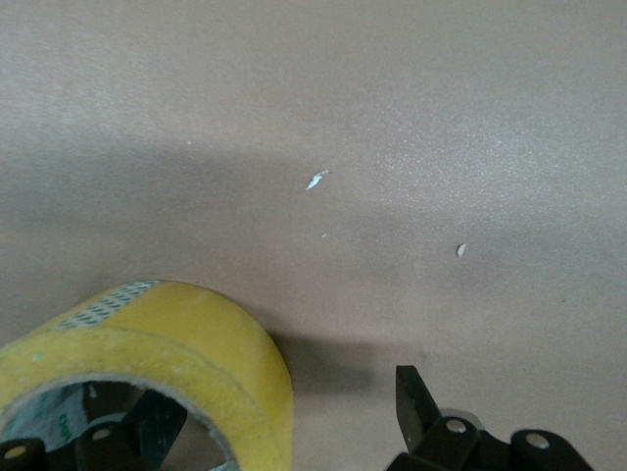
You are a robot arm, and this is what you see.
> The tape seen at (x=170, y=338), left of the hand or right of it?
left
